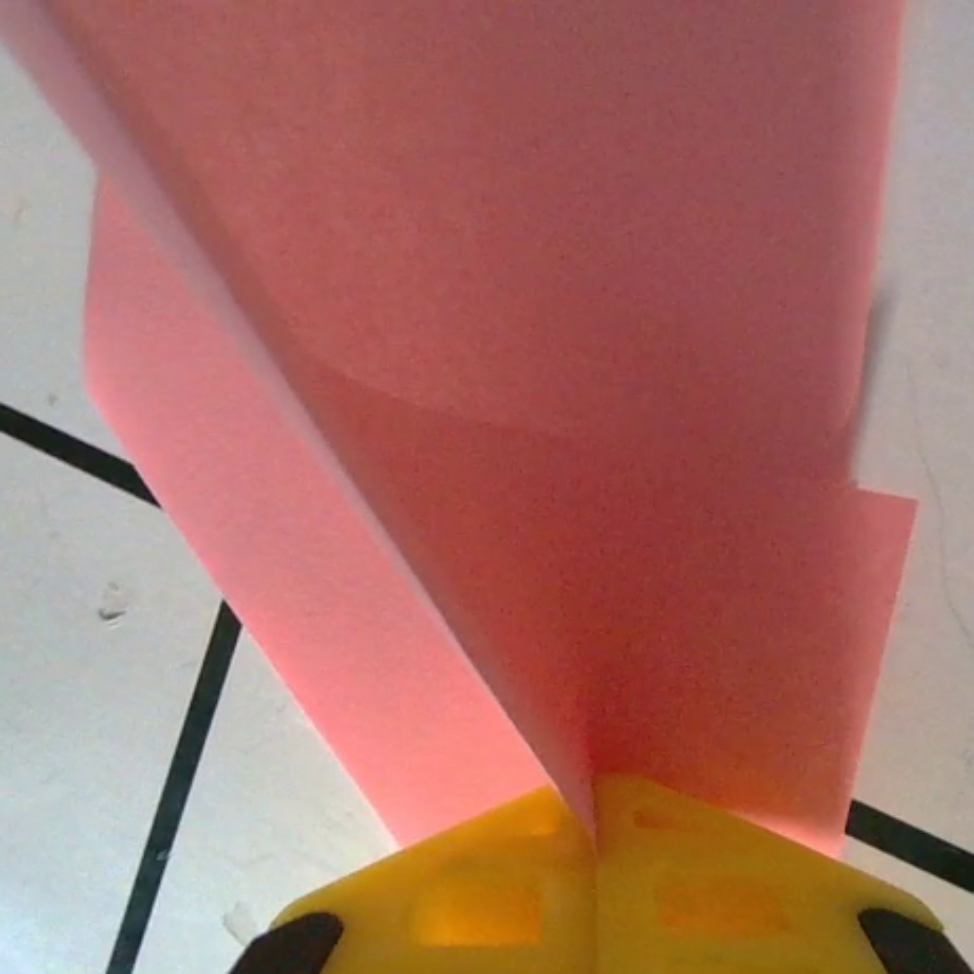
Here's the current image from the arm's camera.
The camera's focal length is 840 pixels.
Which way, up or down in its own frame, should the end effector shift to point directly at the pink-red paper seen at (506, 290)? You'd move up.
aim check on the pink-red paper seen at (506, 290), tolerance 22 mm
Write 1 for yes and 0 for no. 0
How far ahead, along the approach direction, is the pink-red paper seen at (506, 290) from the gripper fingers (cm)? About 2.8 cm, forward only.
